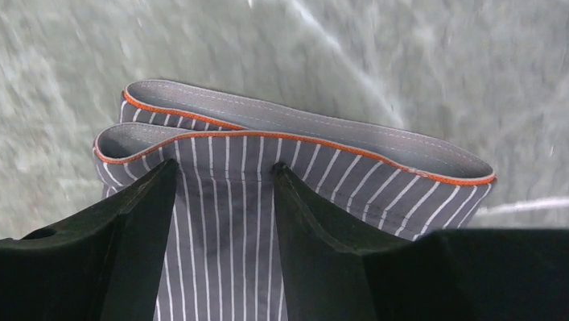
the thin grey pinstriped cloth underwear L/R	right
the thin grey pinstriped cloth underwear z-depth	5.6 inches
